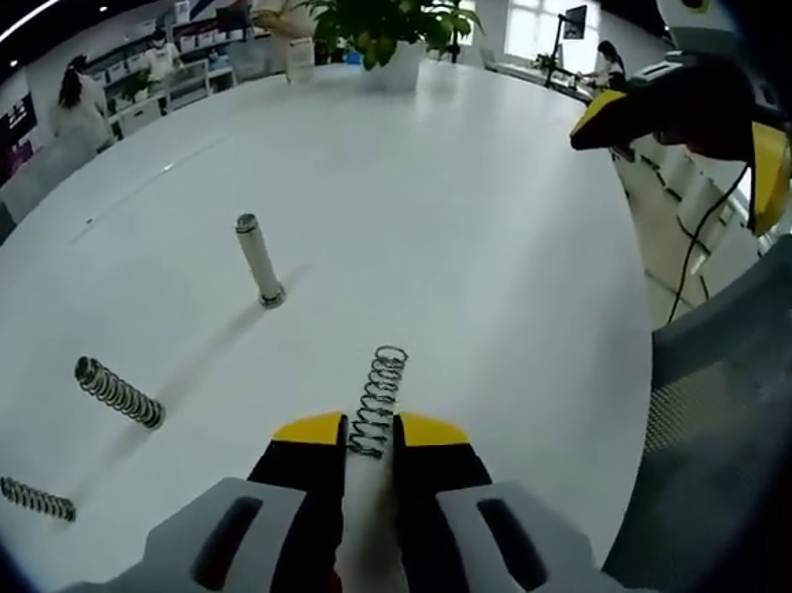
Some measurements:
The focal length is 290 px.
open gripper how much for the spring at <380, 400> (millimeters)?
about 17 millimeters
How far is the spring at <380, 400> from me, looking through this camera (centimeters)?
about 12.9 centimeters
